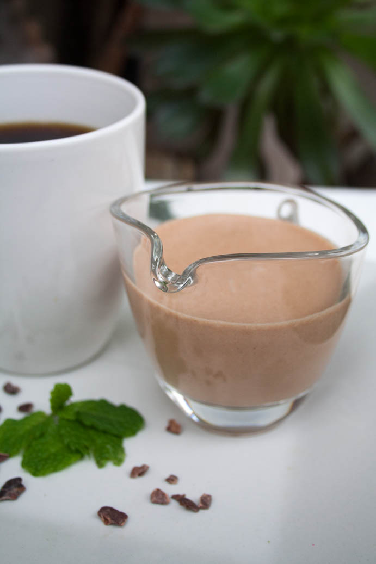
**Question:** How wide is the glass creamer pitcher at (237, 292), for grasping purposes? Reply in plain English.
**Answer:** roughly 80 mm

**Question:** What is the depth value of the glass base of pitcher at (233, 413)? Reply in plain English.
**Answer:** Depth: 291 mm.

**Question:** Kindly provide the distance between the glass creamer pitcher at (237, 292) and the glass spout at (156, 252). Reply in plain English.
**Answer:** About 28 mm, straight-line.

